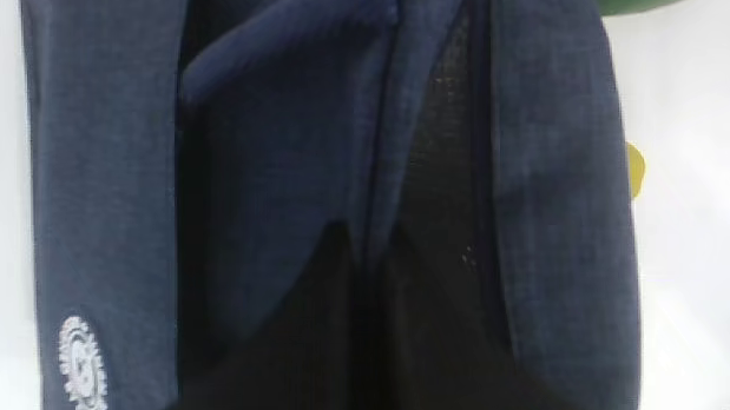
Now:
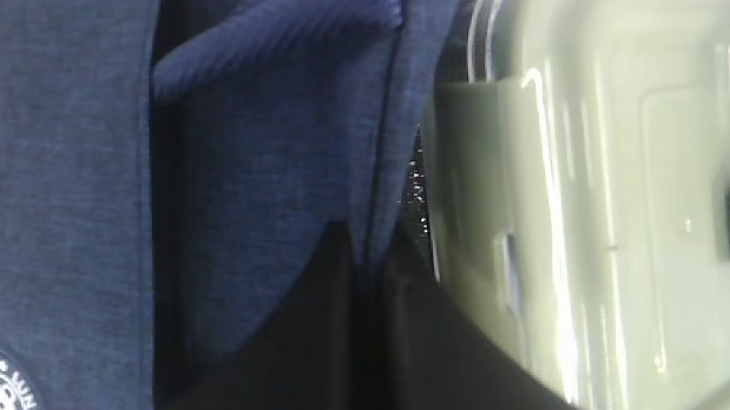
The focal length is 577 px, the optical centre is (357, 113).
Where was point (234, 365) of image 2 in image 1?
on the gripper
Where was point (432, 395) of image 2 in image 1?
on the gripper
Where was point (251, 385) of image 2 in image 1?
on the gripper
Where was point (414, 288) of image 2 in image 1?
on the gripper
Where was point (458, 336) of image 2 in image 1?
on the gripper
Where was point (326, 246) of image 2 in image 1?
on the gripper
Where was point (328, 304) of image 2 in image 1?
on the gripper
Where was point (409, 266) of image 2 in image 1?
on the gripper
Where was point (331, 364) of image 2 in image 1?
on the gripper
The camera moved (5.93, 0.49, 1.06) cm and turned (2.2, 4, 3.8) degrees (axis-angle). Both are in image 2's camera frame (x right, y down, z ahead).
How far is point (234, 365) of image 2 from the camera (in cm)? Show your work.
Same point in image 1: it moves with the camera, so can't triangulate
Estimated depth ≈ 7.0 cm
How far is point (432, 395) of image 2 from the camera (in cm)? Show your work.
Same point in image 1: it moves with the camera, so can't triangulate
Estimated depth ≈ 6.4 cm
